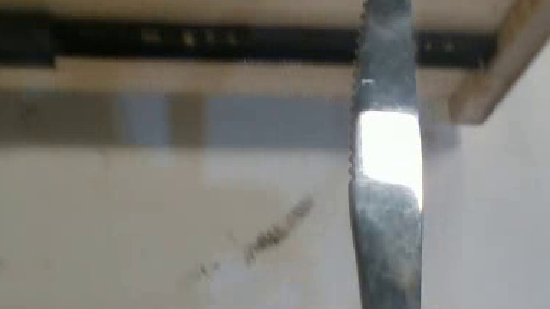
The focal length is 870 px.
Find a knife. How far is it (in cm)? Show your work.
Pixel: (387, 174)
Endpoints: (352, 158), (421, 158)
Span in the image = 421 - 352 = 69 px
Actual span ≈ 1.4 cm
Depth = focal length · actual span / span in the image = 870 · 1.4 / 69 = 17.7 cm
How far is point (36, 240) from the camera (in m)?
0.384
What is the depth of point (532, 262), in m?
0.411
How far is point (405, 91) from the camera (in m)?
0.178
